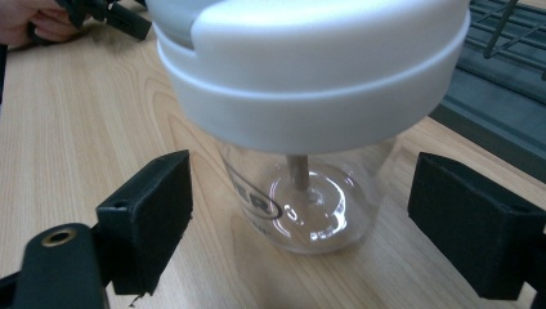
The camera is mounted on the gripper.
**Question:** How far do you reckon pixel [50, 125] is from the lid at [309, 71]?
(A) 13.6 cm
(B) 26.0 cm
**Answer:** (B) 26.0 cm

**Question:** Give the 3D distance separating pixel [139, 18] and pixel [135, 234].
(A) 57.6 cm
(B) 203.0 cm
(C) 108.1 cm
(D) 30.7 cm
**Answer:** (D) 30.7 cm

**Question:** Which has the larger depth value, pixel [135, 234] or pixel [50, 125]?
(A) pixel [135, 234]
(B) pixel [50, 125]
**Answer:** (B) pixel [50, 125]

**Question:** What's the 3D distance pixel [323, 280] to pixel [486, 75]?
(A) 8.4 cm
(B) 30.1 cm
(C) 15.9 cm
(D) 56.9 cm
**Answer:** (C) 15.9 cm

